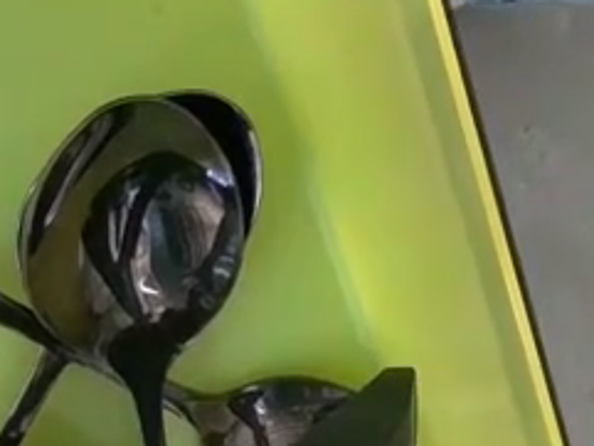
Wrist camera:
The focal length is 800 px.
[request] Depth reading at the yellow tray @ (439, 183) in mm?
[reply] 133 millimetres.
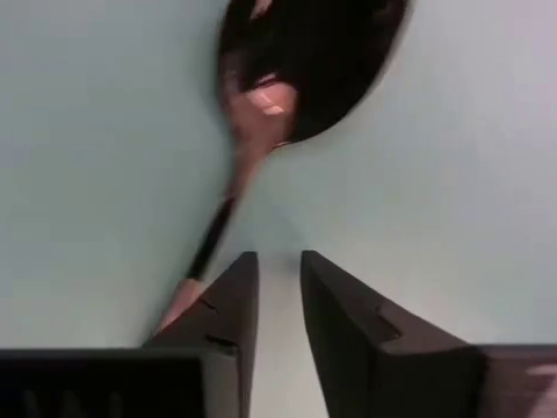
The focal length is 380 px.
[request] Depth reading at the dark-handled spoon @ (311, 58) in mm?
[reply] 88 millimetres.
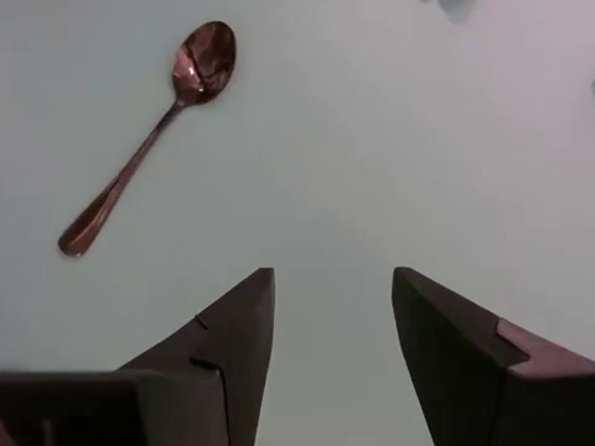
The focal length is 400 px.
[request] Depth reading at the spot at pixel (108, 234) in mm?
[reply] 243 millimetres.
